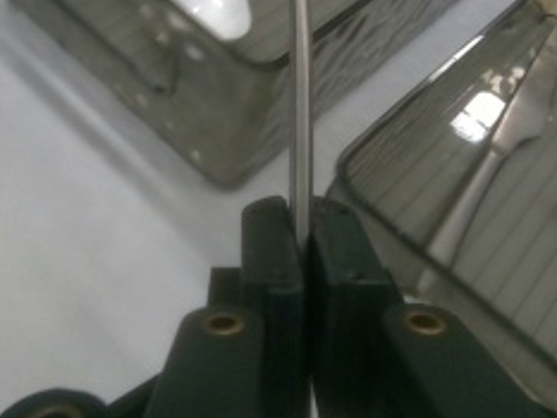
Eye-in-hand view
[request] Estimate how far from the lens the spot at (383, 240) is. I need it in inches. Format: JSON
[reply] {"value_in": 5.5}
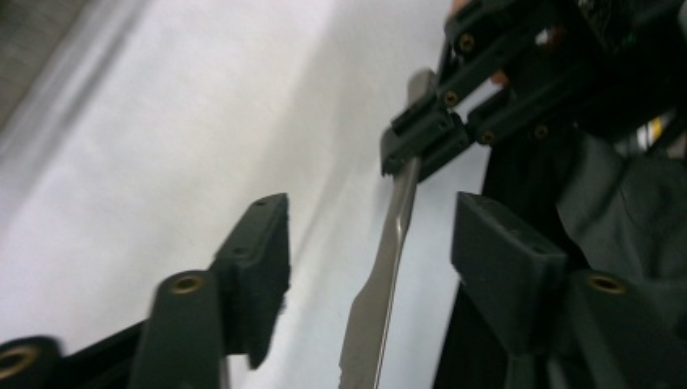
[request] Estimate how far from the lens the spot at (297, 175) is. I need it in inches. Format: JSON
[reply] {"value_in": 7.8}
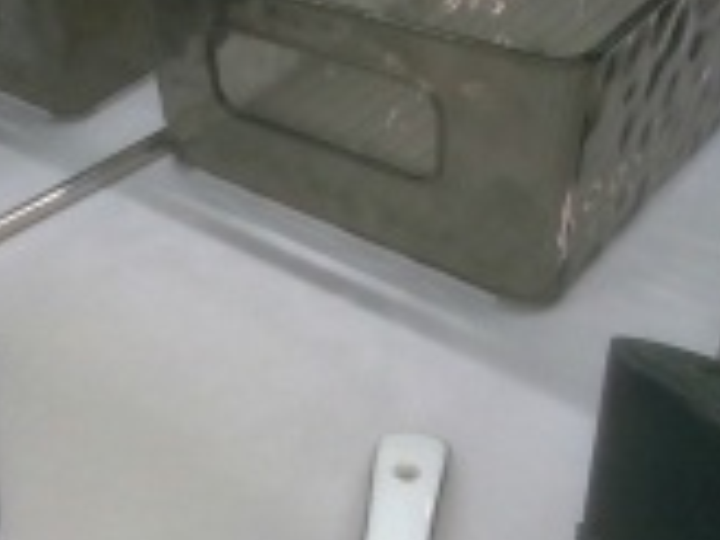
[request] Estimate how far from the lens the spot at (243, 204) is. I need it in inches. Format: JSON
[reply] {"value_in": 12.7}
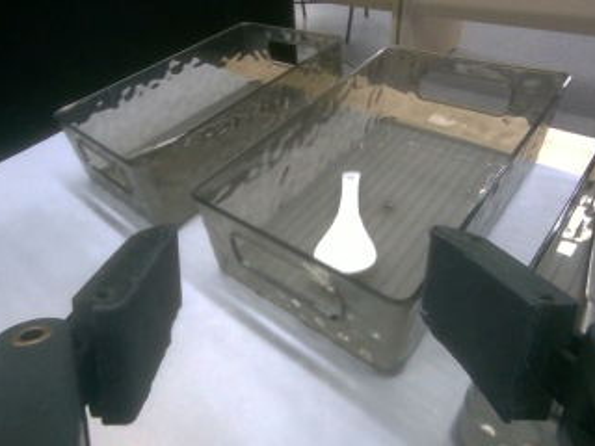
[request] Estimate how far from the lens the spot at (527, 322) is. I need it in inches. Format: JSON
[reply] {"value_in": 2.7}
